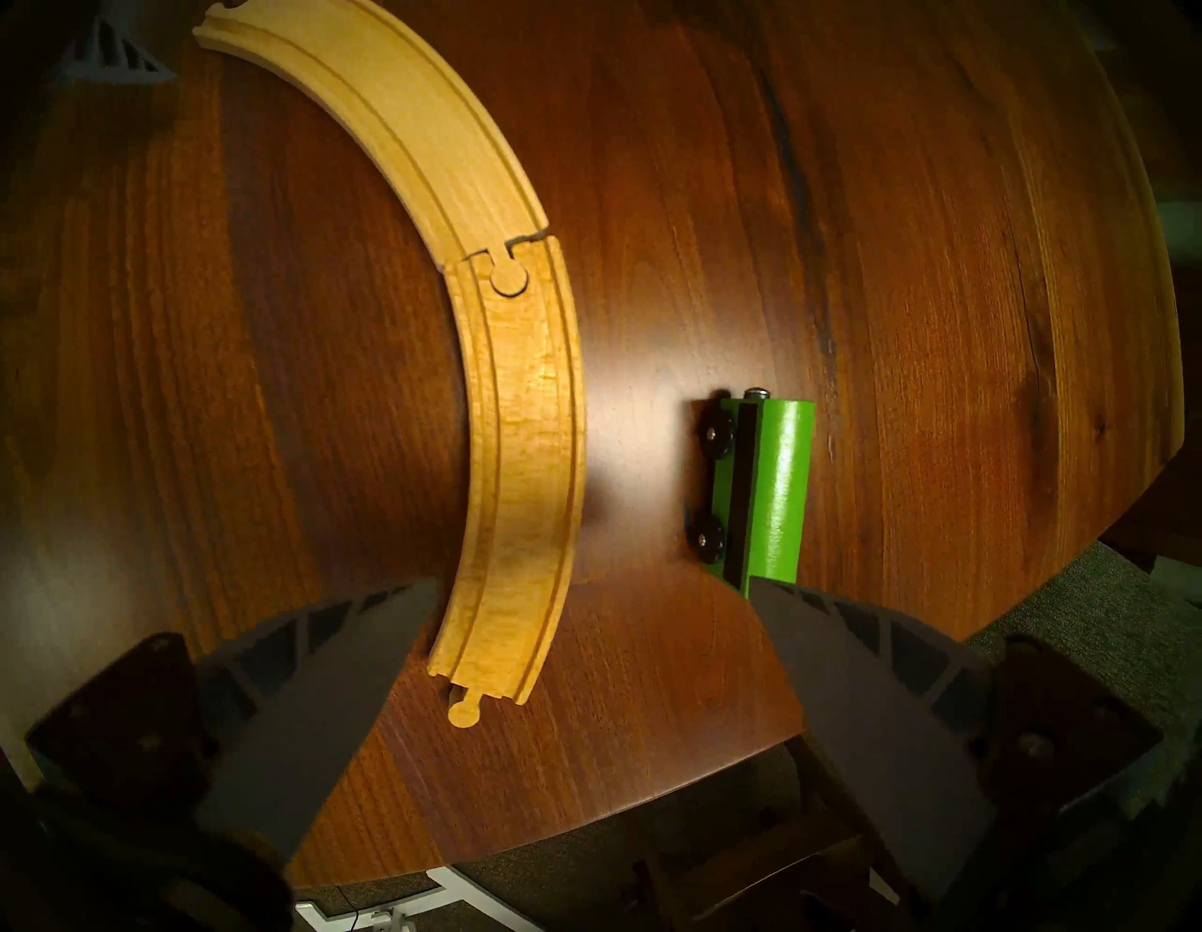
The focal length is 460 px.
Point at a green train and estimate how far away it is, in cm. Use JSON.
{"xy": [757, 438], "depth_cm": 15.4}
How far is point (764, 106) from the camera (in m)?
0.173
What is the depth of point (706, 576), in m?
0.193
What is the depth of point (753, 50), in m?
0.168
